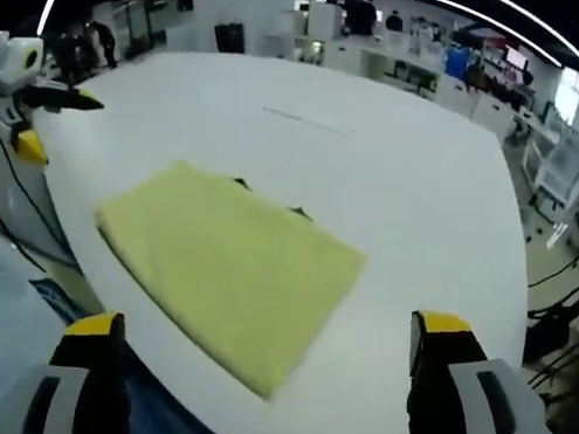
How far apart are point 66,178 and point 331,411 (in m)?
0.66

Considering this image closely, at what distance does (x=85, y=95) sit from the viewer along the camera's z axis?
0.760ft

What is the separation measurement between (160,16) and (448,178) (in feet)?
21.66

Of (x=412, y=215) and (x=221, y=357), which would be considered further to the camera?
(x=412, y=215)

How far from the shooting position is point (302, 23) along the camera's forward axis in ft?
6.98

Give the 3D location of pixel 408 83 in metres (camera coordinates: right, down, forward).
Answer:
(2.198, -2.337, 3.606)

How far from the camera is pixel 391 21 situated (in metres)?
4.40

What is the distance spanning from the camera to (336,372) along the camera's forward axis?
21.6cm

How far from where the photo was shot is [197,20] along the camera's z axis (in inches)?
96.05

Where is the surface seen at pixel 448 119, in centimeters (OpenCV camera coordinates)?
(59.8, -34.7, 72.8)

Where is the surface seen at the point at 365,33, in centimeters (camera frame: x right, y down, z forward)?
(137.1, -305.6, 319.7)

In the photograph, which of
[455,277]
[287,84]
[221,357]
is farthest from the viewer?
[287,84]

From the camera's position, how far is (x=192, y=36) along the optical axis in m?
1.71

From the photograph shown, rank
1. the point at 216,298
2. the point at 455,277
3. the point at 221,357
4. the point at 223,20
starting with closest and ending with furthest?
the point at 221,357
the point at 216,298
the point at 455,277
the point at 223,20

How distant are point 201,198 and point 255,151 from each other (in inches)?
6.33

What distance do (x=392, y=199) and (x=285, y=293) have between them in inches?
9.84

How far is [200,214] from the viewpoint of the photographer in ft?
1.15

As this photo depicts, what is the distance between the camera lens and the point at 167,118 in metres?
0.58

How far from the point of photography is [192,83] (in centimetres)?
81.1

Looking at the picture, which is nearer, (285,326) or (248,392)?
(248,392)

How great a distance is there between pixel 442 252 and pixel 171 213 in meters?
0.42

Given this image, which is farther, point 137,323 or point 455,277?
point 455,277

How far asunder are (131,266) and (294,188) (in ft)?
0.90
